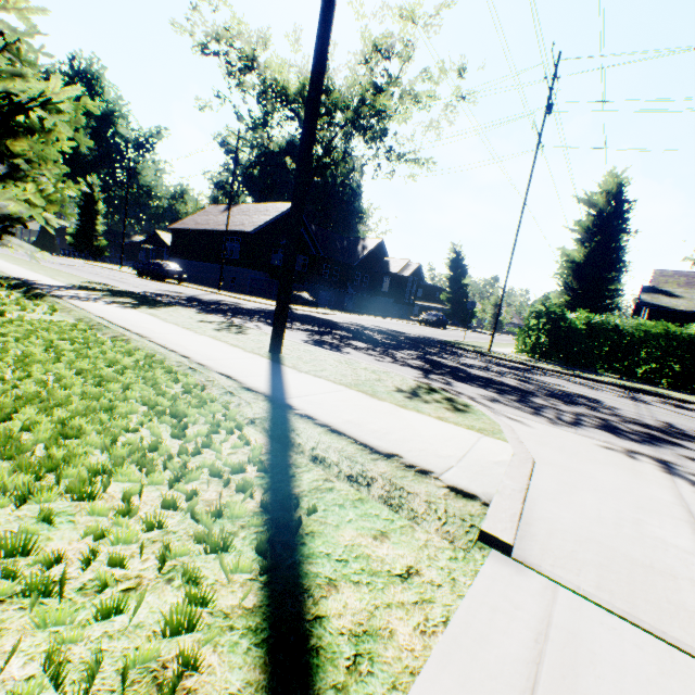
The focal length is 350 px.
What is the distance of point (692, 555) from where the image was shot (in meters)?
2.13

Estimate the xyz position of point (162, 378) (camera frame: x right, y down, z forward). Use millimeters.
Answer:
(-1942, 325, 3645)

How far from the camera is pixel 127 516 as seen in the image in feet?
5.46

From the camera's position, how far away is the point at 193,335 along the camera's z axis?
6277 mm

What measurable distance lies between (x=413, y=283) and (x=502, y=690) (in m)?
50.4

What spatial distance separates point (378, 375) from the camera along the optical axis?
18.5 ft

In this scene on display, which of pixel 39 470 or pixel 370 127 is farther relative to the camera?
pixel 370 127

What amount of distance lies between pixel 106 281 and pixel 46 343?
1594 cm

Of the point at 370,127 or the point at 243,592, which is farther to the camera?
the point at 370,127

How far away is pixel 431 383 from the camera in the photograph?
5703 mm

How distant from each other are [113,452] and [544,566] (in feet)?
8.29

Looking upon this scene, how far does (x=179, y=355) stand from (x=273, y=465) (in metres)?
2.83

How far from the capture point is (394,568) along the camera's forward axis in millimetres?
1641

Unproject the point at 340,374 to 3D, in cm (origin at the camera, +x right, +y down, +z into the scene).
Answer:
(-11, 40, 519)

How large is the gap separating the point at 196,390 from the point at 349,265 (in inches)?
1681

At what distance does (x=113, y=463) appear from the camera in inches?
78.5

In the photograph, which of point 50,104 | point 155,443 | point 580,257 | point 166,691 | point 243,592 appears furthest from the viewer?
point 580,257

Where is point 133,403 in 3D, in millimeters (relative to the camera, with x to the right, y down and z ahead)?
(-1788, 466, 2896)

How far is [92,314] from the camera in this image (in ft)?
21.4

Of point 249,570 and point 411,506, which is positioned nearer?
point 249,570

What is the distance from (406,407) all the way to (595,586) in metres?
2.40

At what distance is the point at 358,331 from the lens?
14.4 m

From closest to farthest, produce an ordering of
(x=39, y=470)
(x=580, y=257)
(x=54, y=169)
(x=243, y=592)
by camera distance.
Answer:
(x=243, y=592)
(x=39, y=470)
(x=54, y=169)
(x=580, y=257)
